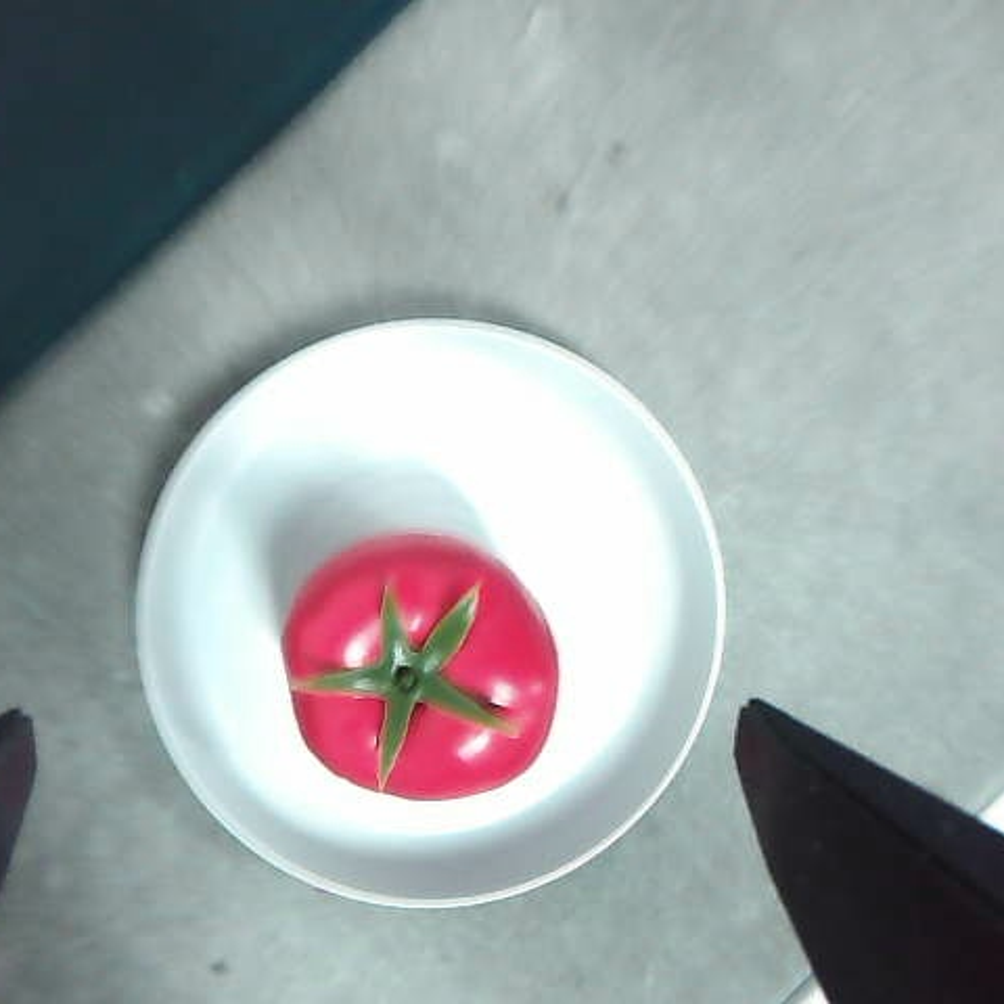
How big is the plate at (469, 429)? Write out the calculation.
Real size ≈ 18.5 cm
Edges: (134, 611), (722, 611)
Apparent size = 722 − 134 = 588 px
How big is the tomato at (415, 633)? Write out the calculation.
Real size ≈ 7.4 cm
Edges: (397, 536), (447, 798)
Apparent size = √((447 − 397)² + (798 − 536)²) = 267 px
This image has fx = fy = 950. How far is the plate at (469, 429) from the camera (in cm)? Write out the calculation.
Distance from the camera = focal length × real size ÷ apparent size = 950 × 18.5 ÷ 588 = 29.9 cm
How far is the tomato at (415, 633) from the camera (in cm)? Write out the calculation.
Distance from the camera = focal length × real size ÷ apparent size = 950 × 7.4 ÷ 267 = 26.3 cm
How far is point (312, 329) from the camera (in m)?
0.305
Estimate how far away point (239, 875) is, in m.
0.321
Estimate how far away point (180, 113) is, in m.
0.294
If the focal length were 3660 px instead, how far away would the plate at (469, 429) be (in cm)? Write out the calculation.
Distance from the camera = focal length × real size ÷ apparent size = 3660 × 18.5 ÷ 588 = 115.2 cm
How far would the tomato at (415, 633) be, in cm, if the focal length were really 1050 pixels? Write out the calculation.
Distance from the camera = focal length × real size ÷ apparent size = 1050 × 7.4 ÷ 267 = 29.1 cm
